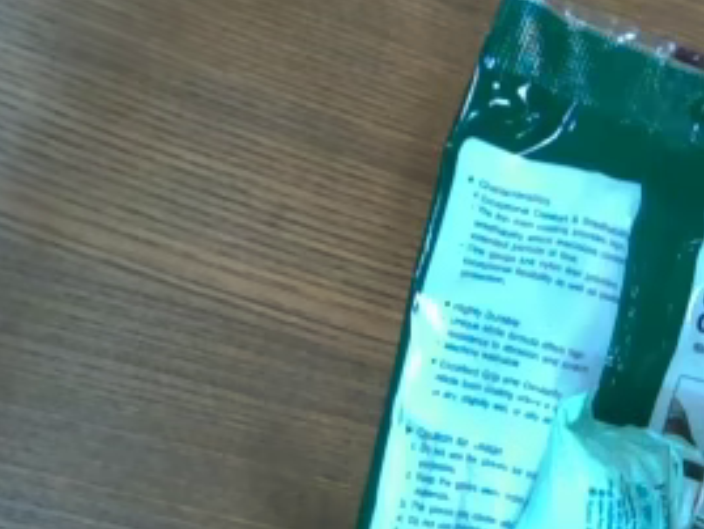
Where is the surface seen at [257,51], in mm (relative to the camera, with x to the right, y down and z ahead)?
(-26, -59, 233)

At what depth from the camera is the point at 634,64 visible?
234 mm

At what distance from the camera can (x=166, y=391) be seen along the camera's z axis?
8.90 inches

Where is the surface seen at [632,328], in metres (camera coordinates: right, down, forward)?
(0.075, 0.017, 0.224)

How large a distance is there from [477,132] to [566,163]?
0.084ft

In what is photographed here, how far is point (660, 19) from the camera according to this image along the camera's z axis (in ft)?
0.809

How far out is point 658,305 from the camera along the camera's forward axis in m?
0.225

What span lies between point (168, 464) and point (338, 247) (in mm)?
72

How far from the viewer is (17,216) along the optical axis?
224 millimetres

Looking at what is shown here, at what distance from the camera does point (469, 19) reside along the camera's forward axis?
0.787ft

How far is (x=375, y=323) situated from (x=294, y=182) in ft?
0.145

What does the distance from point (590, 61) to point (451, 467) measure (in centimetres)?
11.6

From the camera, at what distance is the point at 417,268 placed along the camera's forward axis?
0.235 metres

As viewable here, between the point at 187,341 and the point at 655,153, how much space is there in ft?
0.449

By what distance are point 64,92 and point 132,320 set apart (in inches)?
2.48

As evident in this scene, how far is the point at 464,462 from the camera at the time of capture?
0.215 m

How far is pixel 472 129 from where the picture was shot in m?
0.228

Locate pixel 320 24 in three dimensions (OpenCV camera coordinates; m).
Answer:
(-0.009, -0.067, 0.235)
